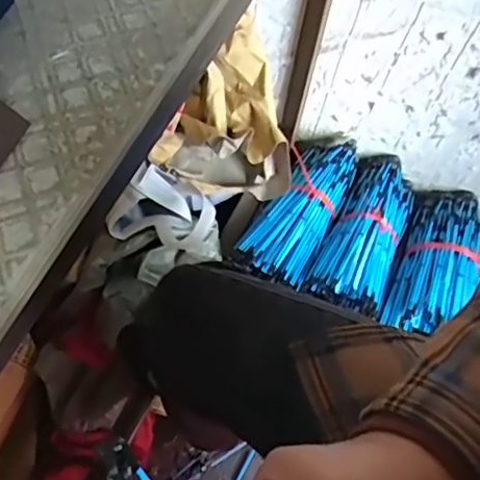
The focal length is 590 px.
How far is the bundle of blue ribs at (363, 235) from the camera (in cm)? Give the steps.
Edges: (395, 156), (337, 305)
Physical span ≈ 26.8 cm
Span in pixels = √((395 - 337)² + (305 - 156)²) = 160 px
Distance = focal length · physical span / span in pixels = 590 · 26.8 / 160 = 98.8 cm
